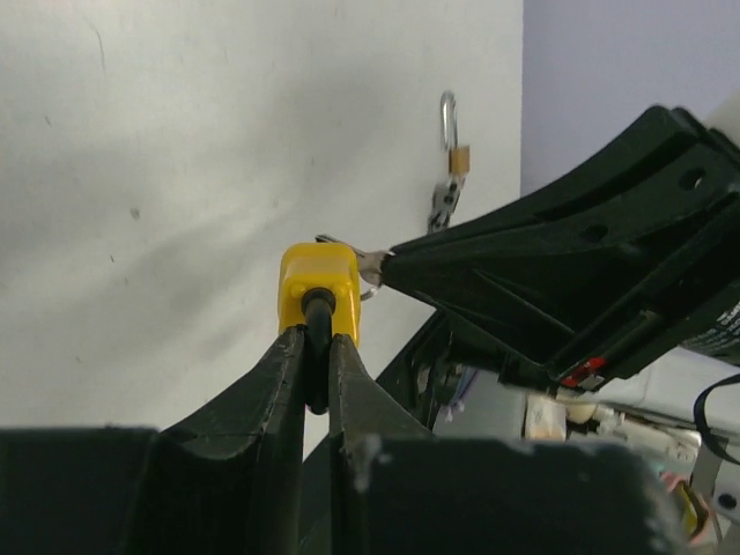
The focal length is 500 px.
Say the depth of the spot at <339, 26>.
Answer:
12.8 in
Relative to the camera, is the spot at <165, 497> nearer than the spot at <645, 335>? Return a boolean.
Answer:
True
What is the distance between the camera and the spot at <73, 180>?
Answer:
7.7 in
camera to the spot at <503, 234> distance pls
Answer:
7.7 in
